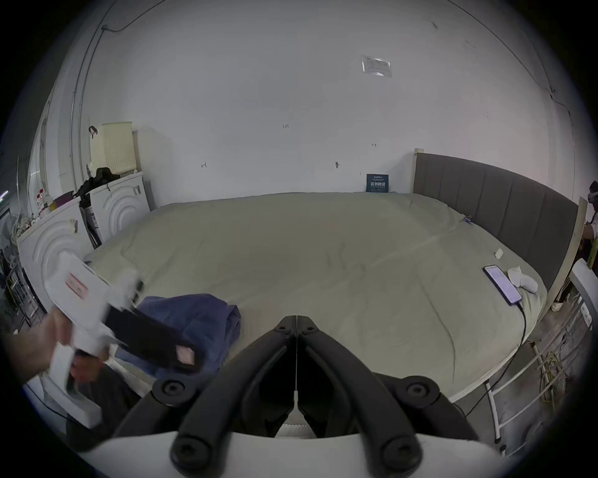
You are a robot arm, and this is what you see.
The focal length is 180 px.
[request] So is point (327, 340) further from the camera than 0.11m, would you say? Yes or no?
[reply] no
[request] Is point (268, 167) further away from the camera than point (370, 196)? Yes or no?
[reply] yes
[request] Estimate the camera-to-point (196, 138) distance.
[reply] 1.05m
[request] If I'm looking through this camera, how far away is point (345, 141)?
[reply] 1.07m
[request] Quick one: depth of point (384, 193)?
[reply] 1.10m
